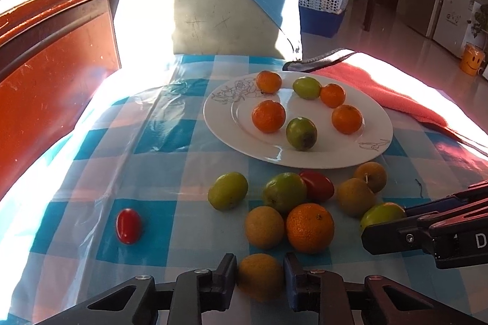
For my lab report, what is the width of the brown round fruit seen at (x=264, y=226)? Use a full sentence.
The physical width of the brown round fruit seen at (x=264, y=226) comes out to 2.5 centimetres.
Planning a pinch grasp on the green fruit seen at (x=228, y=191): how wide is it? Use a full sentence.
For the green fruit seen at (x=228, y=191), the width is 3.1 centimetres.
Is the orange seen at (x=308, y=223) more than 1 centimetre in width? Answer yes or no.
Yes.
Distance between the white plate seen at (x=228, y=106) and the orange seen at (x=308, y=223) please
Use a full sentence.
The orange seen at (x=308, y=223) lies at a distance from the white plate seen at (x=228, y=106) of about 17.5 centimetres.
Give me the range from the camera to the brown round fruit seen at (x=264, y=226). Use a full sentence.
The brown round fruit seen at (x=264, y=226) sits 16.7 centimetres from the camera.
